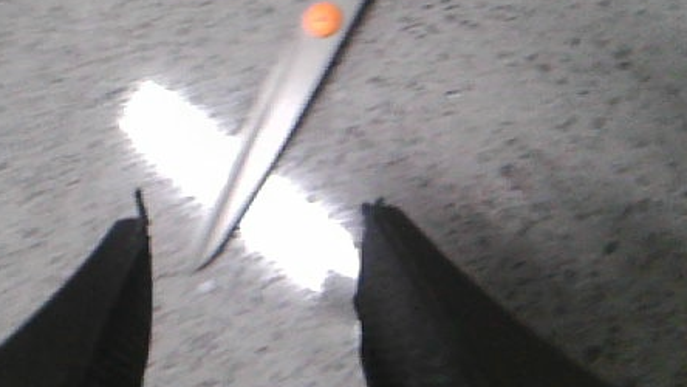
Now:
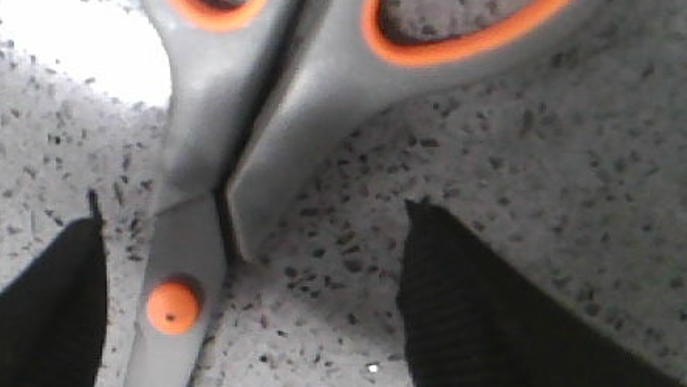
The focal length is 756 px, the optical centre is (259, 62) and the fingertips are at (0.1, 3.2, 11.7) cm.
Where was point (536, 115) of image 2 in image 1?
out of view
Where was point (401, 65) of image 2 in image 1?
out of view
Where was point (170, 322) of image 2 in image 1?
[317, 32]
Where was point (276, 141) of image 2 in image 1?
out of view
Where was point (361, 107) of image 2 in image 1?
out of view
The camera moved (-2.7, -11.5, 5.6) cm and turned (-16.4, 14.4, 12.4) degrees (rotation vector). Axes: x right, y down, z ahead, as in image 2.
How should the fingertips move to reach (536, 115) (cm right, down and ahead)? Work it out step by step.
Match in image 1: out of view, so can't triangulate
Estimated depth: about 13.6 cm
Right of the camera = (x - centre x) * depth / focal length = (536 - 259) * 13.6 / 756 = 5.0 cm
Down from the camera = (y - centre y) * depth / focal length = (115 - 62) * 13.6 / 756 = 1.0 cm
From the fingertips = (right, down, depth) - fingertips = (5.0, 1.0, 13.6) - (0.1, 3.2, 11.7) = (4.9, -2.2, 1.9) cm
Between the fingers? no
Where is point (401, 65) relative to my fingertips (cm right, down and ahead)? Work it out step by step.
Match in image 1: out of view, so can't triangulate
Estimated depth: about 12.6 cm
Right of the camera = (x - centre x) * depth / focal length = (401 - 259) * 12.6 / 756 = 2.4 cm
Down from the camera = (y - centre y) * depth / focal length = (65 - 62) * 12.6 / 756 = 0.0 cm
From the fingertips = (right, down, depth) - fingertips = (2.4, 0.0, 12.6) - (0.1, 3.2, 11.7) = (2.3, -3.2, 0.9) cm
Between the fingers? no
